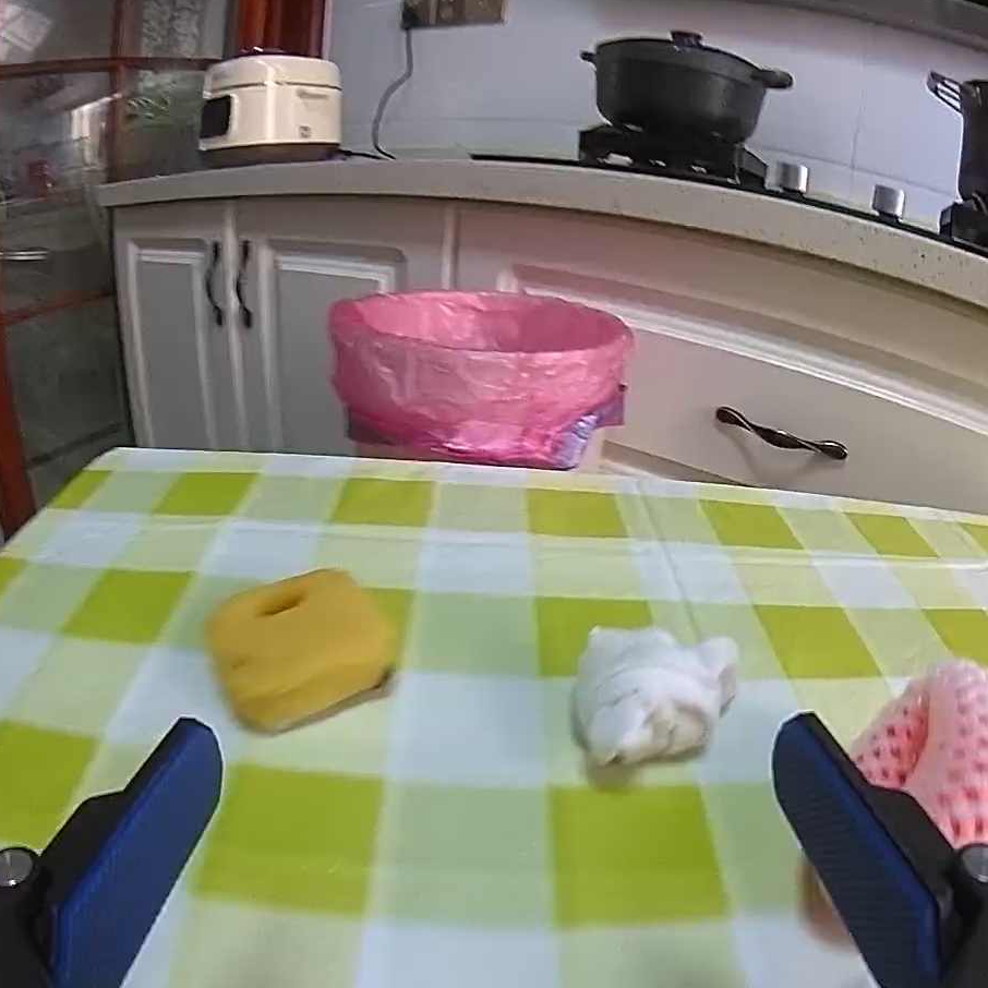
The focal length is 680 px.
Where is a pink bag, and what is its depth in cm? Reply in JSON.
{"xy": [485, 377], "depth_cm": 44.1}
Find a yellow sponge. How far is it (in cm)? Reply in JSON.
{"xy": [303, 643], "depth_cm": 24.1}
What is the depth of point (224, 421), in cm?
101.9
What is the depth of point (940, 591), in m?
0.350
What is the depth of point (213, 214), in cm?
83.7
